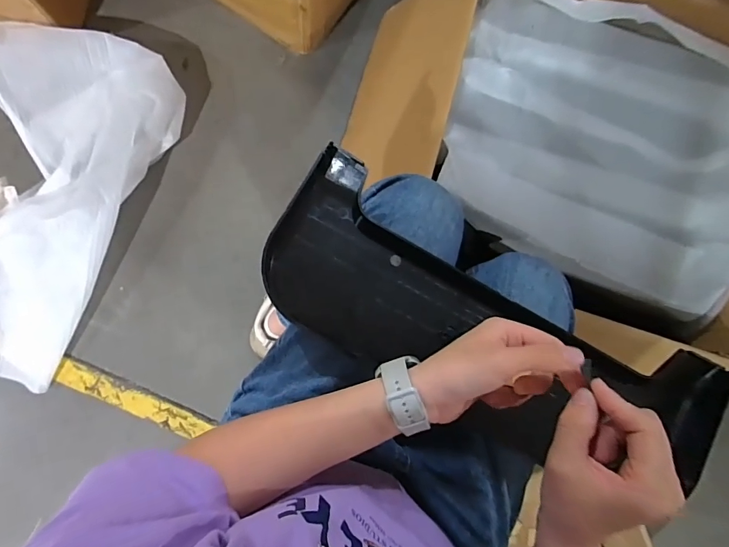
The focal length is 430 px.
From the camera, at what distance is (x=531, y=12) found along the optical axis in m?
0.738

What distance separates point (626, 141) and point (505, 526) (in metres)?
0.635

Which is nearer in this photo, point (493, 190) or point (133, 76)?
point (493, 190)

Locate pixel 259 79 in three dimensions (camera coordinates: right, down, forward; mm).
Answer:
(-232, -426, 956)

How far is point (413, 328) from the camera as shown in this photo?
466 millimetres

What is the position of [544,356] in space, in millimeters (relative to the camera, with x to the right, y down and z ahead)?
(123, 57, 295)

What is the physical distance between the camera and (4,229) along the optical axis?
0.787 meters

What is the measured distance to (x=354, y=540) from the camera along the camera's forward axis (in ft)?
0.951

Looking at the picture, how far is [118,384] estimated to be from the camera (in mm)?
841

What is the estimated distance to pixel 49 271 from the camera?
0.791 metres

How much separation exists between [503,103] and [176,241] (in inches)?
26.57

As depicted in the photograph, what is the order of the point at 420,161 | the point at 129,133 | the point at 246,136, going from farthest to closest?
the point at 246,136 > the point at 129,133 > the point at 420,161

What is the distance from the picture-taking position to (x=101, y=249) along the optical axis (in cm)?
80.7

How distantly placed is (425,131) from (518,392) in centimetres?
48.2

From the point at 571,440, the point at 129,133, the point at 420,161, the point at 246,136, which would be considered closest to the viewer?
the point at 571,440

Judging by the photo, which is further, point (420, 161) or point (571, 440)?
point (420, 161)

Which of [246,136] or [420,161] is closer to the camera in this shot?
[420,161]

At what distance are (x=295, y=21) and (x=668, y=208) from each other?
75.9cm

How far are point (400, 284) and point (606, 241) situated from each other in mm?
410

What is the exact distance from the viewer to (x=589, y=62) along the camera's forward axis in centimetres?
77.7

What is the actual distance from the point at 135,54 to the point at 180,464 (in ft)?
2.729

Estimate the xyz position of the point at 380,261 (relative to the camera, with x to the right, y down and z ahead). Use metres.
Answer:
(0.018, -0.013, 0.471)

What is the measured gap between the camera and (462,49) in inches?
26.94
